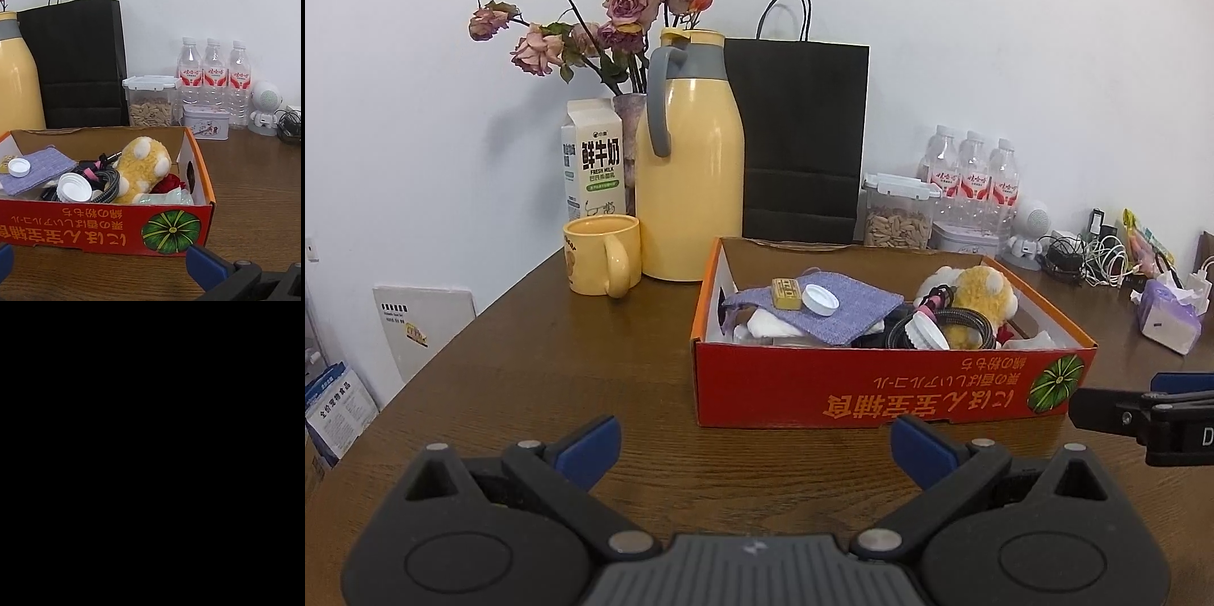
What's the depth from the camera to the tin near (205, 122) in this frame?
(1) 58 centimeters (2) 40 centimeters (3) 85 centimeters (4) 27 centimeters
(1) 58 centimeters

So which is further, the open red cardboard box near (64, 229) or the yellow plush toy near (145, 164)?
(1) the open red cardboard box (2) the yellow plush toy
(2) the yellow plush toy

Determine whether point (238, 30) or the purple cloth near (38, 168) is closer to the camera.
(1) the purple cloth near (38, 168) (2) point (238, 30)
(1) the purple cloth near (38, 168)

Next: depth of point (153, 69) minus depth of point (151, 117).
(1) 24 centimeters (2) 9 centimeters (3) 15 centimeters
(2) 9 centimeters

